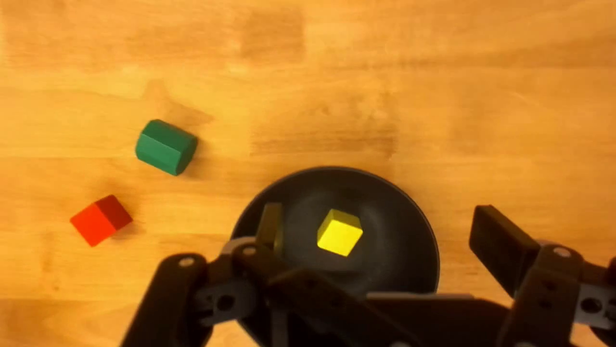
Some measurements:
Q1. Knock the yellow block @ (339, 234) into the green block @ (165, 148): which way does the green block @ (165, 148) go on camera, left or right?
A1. Left

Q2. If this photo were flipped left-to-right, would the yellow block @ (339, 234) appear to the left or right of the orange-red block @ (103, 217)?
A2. Left

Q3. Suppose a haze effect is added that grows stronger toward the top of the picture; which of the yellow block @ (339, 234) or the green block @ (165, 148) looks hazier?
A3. The green block

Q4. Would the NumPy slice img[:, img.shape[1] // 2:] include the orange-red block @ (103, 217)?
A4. No

